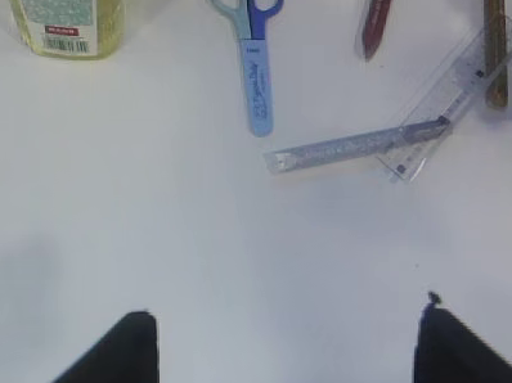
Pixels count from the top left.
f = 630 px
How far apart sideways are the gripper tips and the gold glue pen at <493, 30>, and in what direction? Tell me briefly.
Maybe 0.155 m right.
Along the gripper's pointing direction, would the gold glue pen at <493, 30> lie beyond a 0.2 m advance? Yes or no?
yes
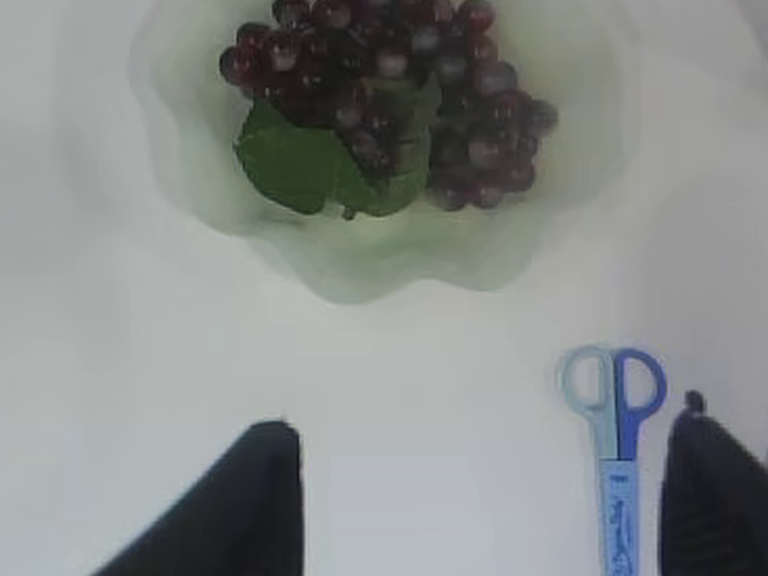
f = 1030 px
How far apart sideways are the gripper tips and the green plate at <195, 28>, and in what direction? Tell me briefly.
Maybe 0.133 m left.
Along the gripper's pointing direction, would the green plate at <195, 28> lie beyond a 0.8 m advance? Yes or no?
no
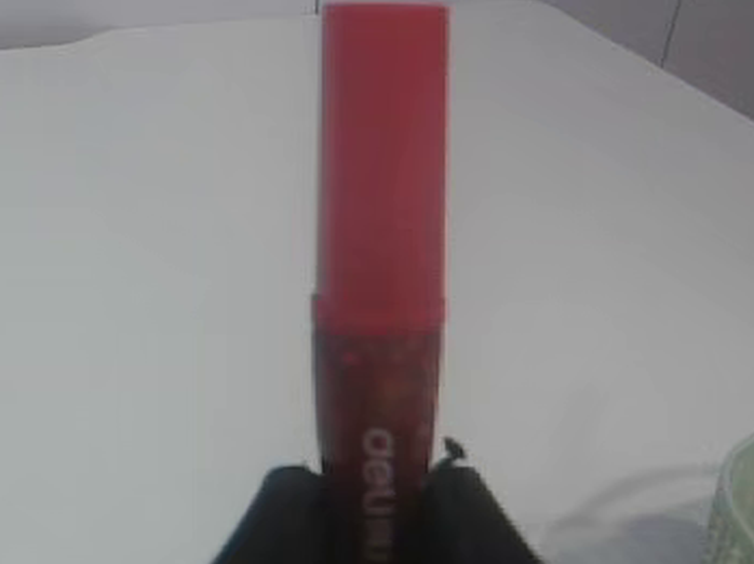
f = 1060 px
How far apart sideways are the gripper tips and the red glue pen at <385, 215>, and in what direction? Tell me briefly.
Maybe 0.001 m right.
